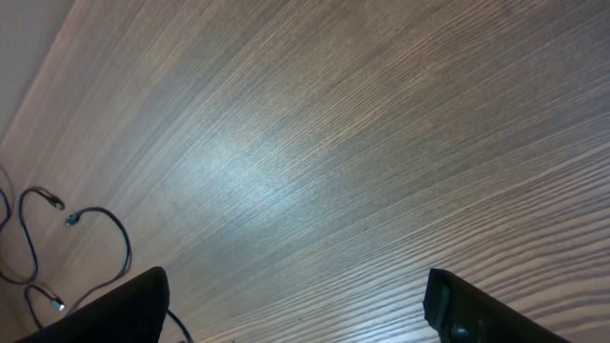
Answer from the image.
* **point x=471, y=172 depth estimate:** 28.6 cm
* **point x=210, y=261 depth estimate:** 44.4 cm
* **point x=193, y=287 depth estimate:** 46.9 cm
